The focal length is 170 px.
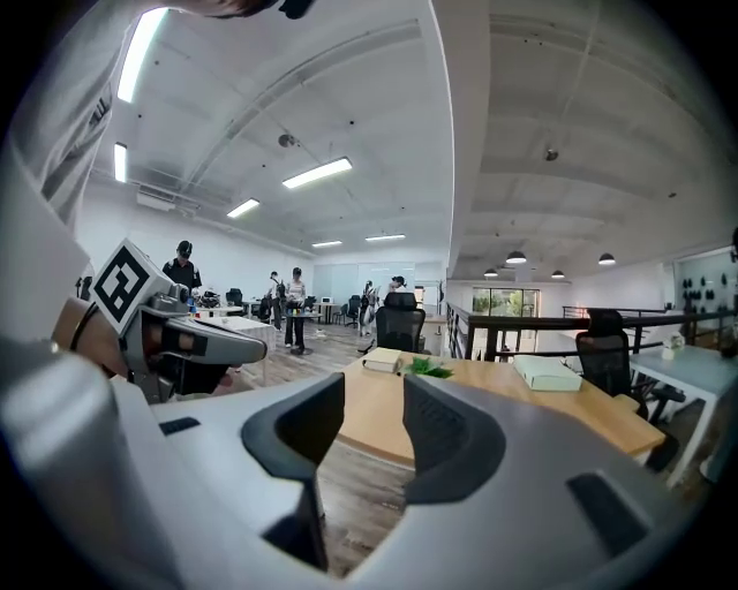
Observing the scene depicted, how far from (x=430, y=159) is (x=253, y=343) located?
148.70 inches

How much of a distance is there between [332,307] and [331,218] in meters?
3.094

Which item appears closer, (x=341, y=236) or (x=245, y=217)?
(x=245, y=217)

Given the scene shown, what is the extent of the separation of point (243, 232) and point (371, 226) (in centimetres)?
414.3

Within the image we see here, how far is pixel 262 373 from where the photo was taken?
2039 millimetres

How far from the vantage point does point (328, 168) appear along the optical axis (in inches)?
80.44

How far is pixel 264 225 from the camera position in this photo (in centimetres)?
492.4

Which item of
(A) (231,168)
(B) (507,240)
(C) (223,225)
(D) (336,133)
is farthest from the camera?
(B) (507,240)

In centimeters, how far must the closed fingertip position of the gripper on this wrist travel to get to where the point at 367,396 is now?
56.2

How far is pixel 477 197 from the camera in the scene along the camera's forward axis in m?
3.534

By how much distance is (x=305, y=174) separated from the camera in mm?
2143

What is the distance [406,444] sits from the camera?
1.110 ft

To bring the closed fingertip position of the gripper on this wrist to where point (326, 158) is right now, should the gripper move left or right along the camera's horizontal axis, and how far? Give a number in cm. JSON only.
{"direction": "left", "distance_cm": 92.0}

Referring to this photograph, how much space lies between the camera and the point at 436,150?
246.9 centimetres

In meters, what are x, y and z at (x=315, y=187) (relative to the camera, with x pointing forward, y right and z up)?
(3.716, -1.453, 2.513)

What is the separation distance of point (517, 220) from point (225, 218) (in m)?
8.252

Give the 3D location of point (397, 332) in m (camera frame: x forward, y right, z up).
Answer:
(1.799, 0.232, -0.441)

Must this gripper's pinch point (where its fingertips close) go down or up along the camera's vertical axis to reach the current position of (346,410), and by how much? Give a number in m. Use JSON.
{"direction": "down", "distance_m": 0.322}

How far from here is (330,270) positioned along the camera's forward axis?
6.355 metres

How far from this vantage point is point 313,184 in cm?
361.4

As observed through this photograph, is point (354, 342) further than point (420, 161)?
Yes

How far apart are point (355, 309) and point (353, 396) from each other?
5352 millimetres

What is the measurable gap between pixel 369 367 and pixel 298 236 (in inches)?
254.81

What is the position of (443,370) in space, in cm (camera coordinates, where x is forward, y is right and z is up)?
(50.1, 21.5, -25.3)

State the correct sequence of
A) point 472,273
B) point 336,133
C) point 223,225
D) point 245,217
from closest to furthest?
point 336,133 < point 223,225 < point 245,217 < point 472,273

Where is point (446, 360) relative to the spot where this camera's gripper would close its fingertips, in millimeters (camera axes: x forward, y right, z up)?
(853, 436, -364)

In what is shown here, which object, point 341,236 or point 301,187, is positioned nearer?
point 301,187
